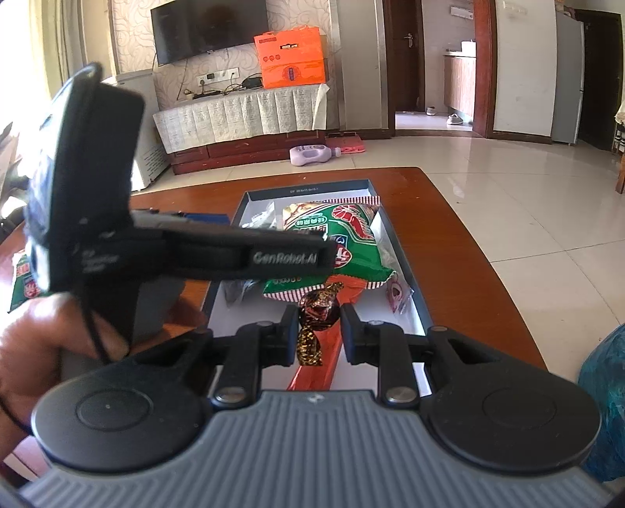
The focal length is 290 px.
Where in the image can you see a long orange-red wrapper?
(324, 364)

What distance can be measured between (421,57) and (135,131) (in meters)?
3.69

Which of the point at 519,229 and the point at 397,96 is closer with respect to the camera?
the point at 519,229

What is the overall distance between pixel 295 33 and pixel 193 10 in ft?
3.12

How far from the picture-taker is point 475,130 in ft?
7.73

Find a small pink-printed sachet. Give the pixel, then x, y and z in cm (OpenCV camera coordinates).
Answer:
[399, 292], at (6.9, 4.5, 23.9)

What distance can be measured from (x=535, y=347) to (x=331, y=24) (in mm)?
2248

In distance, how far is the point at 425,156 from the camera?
1.85 metres

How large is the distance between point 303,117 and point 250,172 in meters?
0.50

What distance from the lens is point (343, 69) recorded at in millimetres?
1901

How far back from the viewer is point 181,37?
5.346ft

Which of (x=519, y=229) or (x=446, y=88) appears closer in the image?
(x=519, y=229)

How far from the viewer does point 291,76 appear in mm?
1617

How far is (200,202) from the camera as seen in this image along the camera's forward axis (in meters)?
0.47

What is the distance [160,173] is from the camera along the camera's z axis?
2.01 metres

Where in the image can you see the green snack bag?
(336, 234)

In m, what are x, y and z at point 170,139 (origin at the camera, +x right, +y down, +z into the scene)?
(-1.067, -0.732, 1.807)

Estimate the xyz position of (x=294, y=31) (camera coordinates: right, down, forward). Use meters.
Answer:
(-0.144, -1.248, 1.397)

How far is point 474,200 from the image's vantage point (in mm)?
1314

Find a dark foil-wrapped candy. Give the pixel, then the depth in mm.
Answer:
(316, 317), 126 mm

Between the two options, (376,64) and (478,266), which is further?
(376,64)
